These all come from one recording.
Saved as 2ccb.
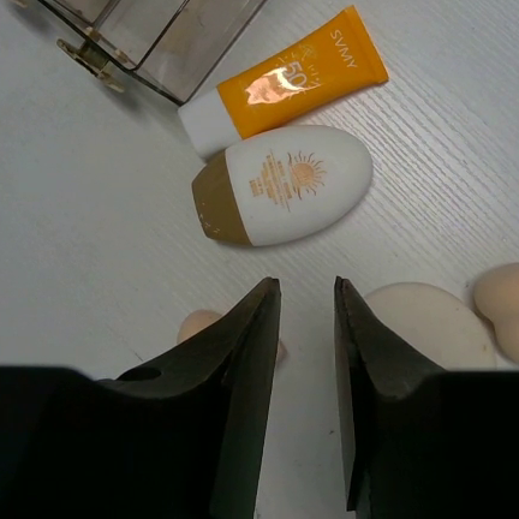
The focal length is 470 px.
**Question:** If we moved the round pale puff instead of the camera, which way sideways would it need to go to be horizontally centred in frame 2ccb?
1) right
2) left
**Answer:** 2)

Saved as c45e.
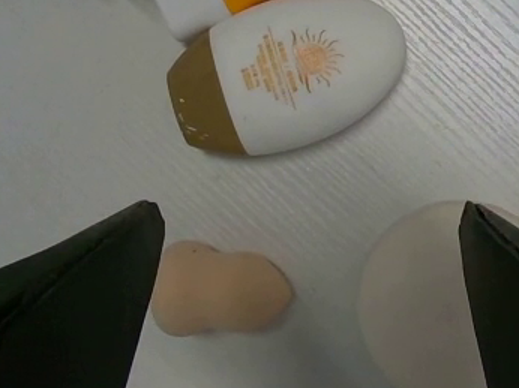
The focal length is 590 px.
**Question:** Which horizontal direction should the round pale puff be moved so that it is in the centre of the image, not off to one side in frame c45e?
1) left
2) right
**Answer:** 1)

